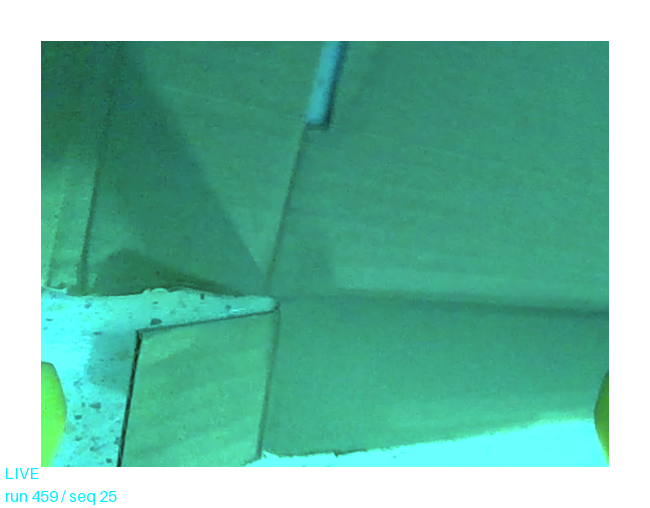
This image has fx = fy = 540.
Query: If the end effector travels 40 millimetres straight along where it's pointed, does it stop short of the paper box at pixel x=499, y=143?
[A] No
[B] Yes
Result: [B]
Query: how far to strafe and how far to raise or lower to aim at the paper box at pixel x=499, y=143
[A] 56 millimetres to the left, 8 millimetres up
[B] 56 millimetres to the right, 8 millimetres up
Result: [B]
